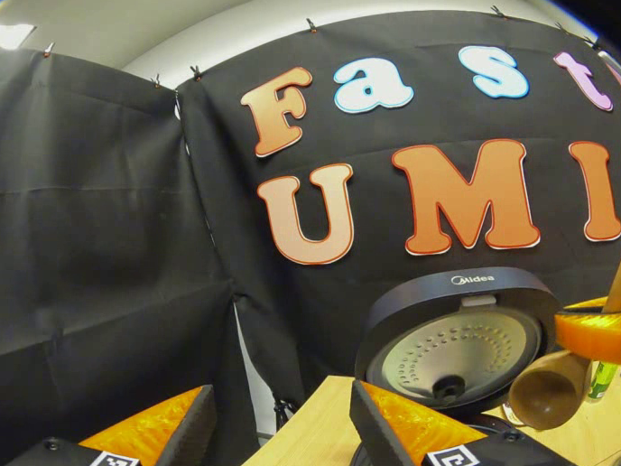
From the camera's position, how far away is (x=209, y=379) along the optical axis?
82.3 centimetres

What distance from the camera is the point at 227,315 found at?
1004 millimetres

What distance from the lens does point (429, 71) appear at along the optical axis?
676 mm

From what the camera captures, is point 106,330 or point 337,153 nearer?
point 106,330

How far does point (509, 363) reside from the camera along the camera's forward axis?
0.817 feet

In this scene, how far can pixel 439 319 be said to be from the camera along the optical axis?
0.236 m

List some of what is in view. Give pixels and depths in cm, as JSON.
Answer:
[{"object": "dark round rice cooker", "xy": [458, 344], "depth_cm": 25.4}]

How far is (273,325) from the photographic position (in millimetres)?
1025

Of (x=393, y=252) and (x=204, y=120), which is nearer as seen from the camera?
(x=393, y=252)

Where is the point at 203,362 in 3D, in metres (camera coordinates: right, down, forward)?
(-0.351, 0.486, 0.820)

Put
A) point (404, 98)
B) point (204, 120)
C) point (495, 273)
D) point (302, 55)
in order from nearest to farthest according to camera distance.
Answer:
point (495, 273)
point (404, 98)
point (302, 55)
point (204, 120)

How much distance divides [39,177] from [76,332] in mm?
432

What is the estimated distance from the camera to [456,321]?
9.47 inches

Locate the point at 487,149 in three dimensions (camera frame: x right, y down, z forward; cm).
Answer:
(46.4, -25.9, 62.2)

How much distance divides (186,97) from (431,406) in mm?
1396

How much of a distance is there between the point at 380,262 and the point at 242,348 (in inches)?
27.50

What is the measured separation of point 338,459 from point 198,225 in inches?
36.54

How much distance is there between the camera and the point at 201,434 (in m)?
0.094
